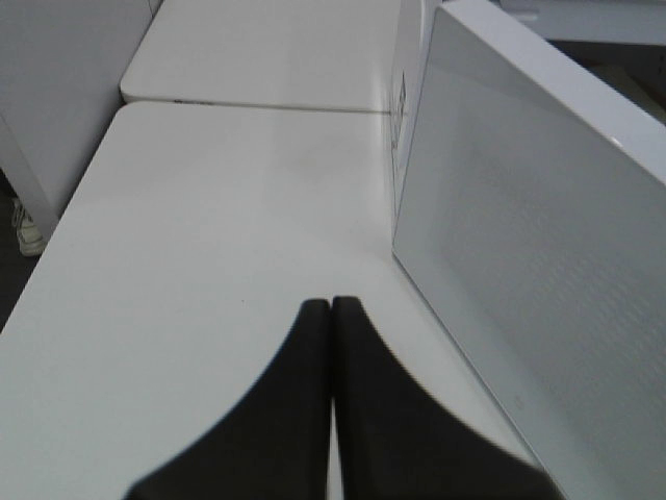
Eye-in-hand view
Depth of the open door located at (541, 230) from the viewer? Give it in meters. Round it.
around 0.31 meters
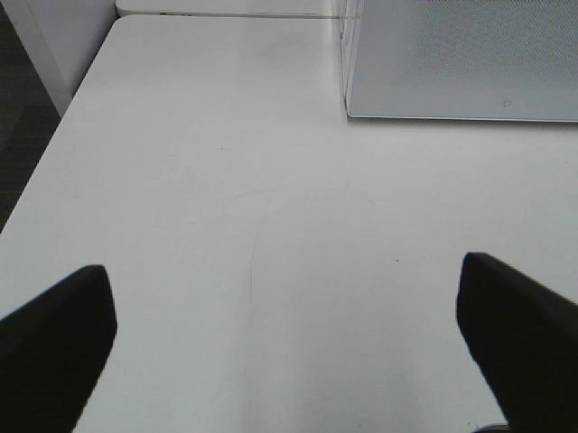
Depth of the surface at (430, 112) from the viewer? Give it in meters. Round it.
around 0.53 meters
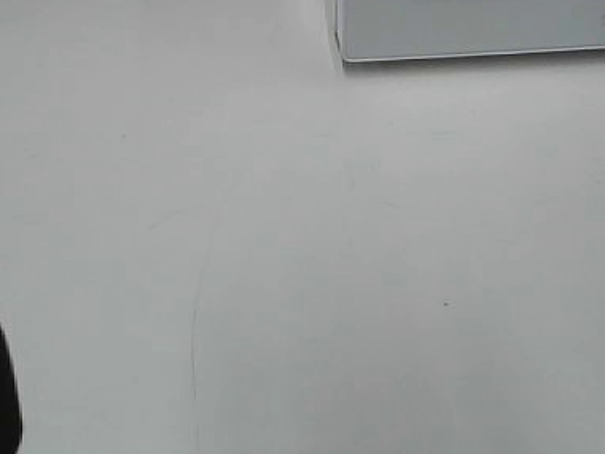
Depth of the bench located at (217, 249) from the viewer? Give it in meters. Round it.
around 0.46 meters
